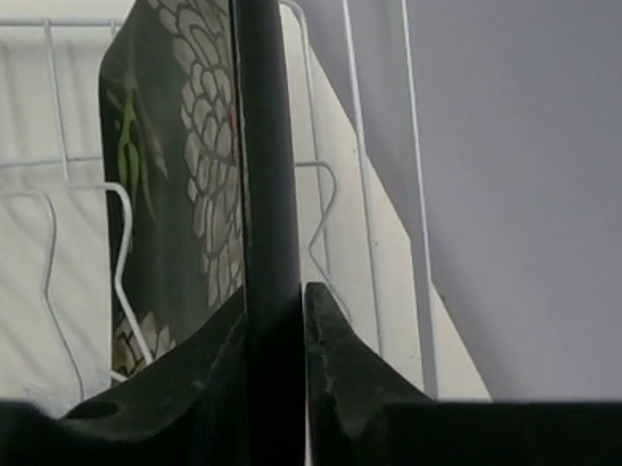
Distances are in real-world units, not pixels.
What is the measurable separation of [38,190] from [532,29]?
0.231 meters

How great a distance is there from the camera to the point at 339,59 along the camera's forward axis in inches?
13.86

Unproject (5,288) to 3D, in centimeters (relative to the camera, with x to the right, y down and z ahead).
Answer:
(-14.2, 2.6, 29.0)

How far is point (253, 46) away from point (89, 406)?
7.2 cm

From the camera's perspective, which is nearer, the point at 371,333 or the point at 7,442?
the point at 7,442

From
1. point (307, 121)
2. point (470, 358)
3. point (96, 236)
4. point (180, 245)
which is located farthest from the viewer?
point (470, 358)

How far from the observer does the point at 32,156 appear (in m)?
0.292

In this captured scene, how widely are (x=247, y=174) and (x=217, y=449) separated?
0.161 ft

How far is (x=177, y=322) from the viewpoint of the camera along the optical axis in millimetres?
197

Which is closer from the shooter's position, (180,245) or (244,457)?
(244,457)

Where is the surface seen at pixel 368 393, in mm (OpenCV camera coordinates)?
(7, 21, 82)

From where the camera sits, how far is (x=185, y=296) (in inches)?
7.41

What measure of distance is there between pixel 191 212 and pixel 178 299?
0.032 m

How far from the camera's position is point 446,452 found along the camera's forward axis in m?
0.033

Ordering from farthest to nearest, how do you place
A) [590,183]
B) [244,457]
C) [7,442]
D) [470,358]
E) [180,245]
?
[470,358] > [590,183] > [180,245] > [244,457] > [7,442]

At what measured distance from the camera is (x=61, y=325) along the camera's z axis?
0.303m

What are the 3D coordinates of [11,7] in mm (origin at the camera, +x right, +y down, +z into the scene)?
(-139, -105, 285)

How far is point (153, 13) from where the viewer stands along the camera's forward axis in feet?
0.580

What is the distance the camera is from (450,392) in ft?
1.408

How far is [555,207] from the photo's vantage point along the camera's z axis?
11.95 inches

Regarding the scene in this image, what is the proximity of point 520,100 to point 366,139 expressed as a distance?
0.380 feet

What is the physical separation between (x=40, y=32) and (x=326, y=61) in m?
0.153

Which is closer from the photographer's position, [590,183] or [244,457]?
[244,457]
